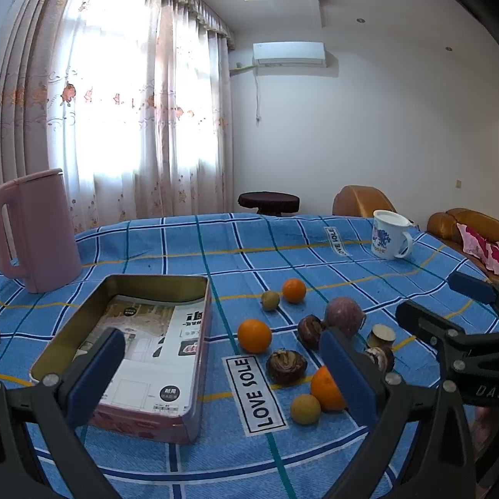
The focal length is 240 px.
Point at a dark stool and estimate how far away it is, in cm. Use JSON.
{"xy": [267, 201], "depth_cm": 208.1}
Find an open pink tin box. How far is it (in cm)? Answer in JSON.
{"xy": [136, 345], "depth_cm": 24.5}
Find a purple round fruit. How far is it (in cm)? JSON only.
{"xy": [344, 316], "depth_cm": 22.9}
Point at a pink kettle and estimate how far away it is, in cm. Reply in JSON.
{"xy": [34, 230], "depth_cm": 30.7}
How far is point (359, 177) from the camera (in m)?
2.109
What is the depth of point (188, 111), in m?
1.647
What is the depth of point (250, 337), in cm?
23.0
